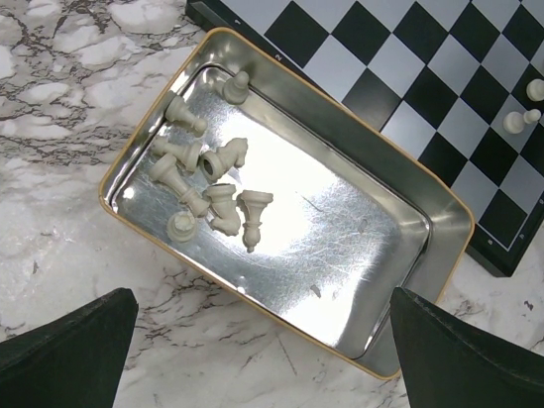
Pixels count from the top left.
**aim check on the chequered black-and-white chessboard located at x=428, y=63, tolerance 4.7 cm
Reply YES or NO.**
NO

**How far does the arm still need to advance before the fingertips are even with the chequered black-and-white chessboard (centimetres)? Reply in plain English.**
Roughly 19.9 cm ahead of the tips.

